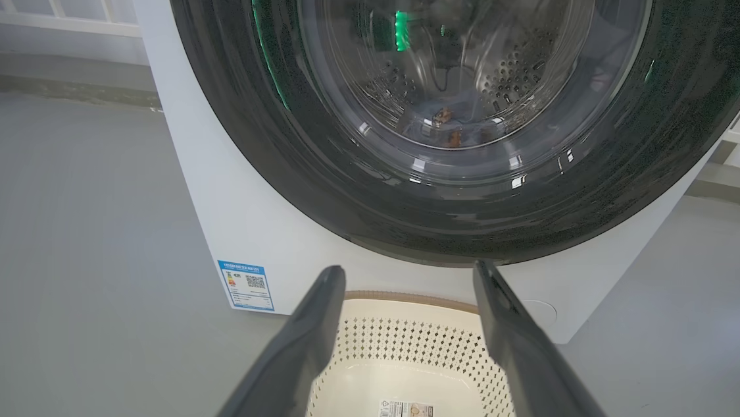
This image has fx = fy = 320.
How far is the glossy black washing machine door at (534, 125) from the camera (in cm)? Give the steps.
Actual size: about 45.6 cm
Edges: (223, 125), (727, 125)
Size in pixels = 727 - 223 = 504 px
Depth = focal length * actual size / size in pixels = 320 * 45.6 / 504 = 29.0 cm
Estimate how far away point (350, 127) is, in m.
0.339
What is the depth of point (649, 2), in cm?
25.7
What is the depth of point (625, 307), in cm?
68.2
